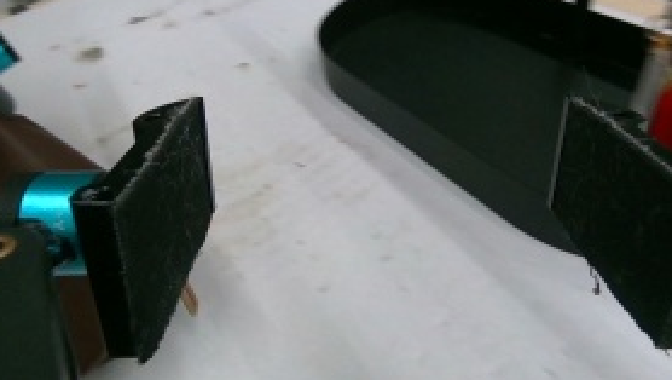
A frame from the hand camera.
Given the spot at (429, 3) and the spot at (44, 163), return the one farther from the camera.
spot at (429, 3)
Give the depth of the spot at (177, 139) relative to the camera. (in centimeters) Round it.
9
Distance from camera to the spot at (109, 376): does it exceed 10 centimetres? True or false?
true
Let me check the distance from the spot at (429, 3) to the spot at (361, 192). (in centimeters) Round it.
21
Estimate the distance between the camera and the spot at (361, 192). (in centimeters) Round it.
29
What distance is the spot at (124, 134) from the camera at? (in centimeters) Round it.
36
What's the range from the camera to the spot at (35, 231)? (in centimeters) Round it.
7
